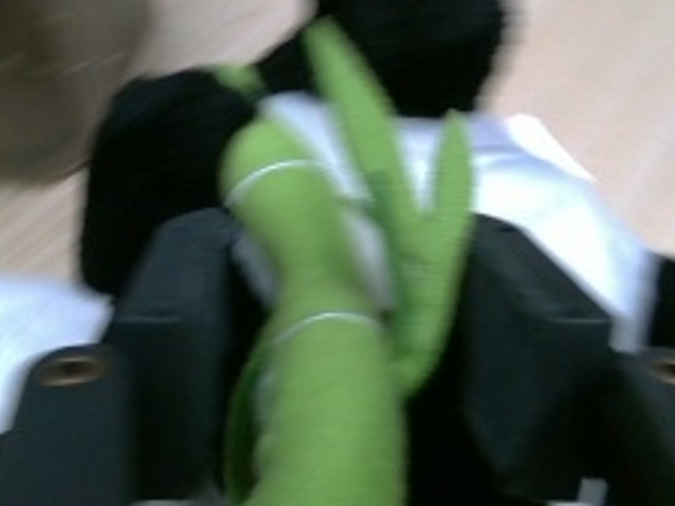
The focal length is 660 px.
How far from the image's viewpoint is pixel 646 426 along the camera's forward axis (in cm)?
6.5

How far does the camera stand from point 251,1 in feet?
1.021

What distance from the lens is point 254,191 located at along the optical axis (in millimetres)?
100

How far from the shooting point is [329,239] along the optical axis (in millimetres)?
94

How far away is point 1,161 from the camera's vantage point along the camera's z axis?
0.230m

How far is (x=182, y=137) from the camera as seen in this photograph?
0.114 metres

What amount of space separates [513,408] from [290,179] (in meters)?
0.046

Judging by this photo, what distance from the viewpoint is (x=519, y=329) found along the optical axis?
77 mm

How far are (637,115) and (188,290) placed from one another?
0.883ft

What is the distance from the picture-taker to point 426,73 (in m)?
0.147

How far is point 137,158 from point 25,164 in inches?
5.59

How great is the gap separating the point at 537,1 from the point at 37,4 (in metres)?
0.246

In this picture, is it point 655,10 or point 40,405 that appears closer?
point 40,405

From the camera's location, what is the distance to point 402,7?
0.472 ft

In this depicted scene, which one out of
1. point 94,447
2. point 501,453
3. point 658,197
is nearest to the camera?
point 94,447

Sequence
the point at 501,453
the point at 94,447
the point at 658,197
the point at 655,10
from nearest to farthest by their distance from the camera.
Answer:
the point at 94,447 < the point at 501,453 < the point at 658,197 < the point at 655,10

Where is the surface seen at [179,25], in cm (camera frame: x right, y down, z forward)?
(-7.5, -10.7, 29.8)

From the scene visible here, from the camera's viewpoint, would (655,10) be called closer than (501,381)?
No

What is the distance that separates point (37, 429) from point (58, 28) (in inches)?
6.67

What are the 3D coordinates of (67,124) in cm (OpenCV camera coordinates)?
(-9.8, -4.6, 22.7)

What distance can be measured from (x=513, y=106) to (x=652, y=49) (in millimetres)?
84

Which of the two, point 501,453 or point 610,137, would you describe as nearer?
point 501,453

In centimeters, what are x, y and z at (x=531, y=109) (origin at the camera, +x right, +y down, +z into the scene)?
(8.3, -6.2, 29.0)
